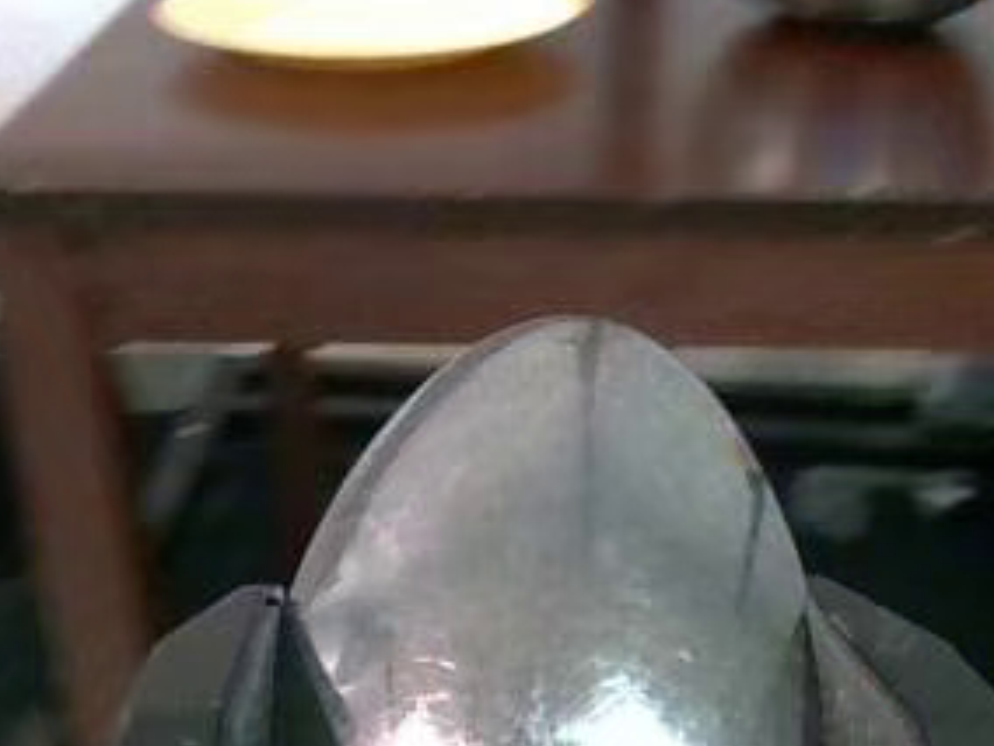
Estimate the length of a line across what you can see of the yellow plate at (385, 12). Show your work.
True span ≈ 21.3 cm
Endpoints: (155, 12), (582, 12)
Span in pixels = 582 - 155 = 427 px
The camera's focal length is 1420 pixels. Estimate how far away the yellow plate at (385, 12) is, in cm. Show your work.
Depth = focal length × true span / span in pixels = 1420 × 21.3 / 427 = 70.8 cm
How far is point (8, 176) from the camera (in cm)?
54.2
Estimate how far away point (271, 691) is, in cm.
9.3
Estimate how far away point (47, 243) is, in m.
0.548
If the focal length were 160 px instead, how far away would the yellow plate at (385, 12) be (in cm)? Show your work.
Depth = focal length × true span / span in pixels = 160 × 21.3 / 427 = 8.0 cm
